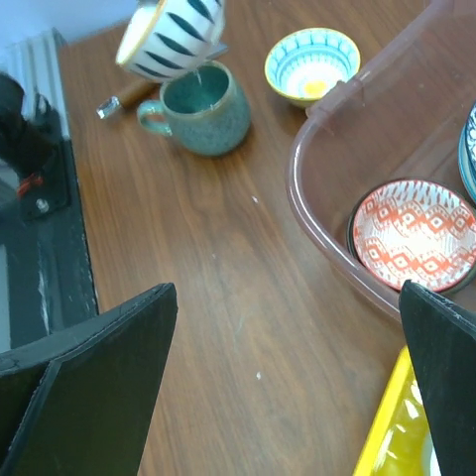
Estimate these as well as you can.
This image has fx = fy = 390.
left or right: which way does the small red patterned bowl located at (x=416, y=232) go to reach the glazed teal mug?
left

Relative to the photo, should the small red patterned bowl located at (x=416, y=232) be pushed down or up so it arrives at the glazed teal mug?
up

